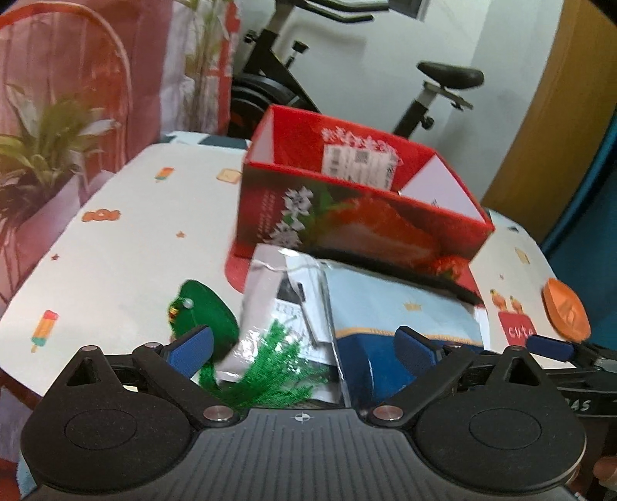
(1) Pixel <290, 284> vs pixel <310, 132>: is the first one nearer the camera? Yes or no?
Solution: yes
(2) Is pixel <145, 116> nearer the camera than pixel <496, 84> is? Yes or no?
Solution: yes
(3) Range to pixel <257, 308> in centimetres?
Solution: 25.0 centimeters
(4) Pixel <370, 308> or pixel <310, 16>: which one is nearer the camera?
Solution: pixel <370, 308>
(5) Find the real distance, not the image one, between pixel <145, 116> and pixel <257, 308>. In centimetres, please.
Solution: 45.9 centimeters
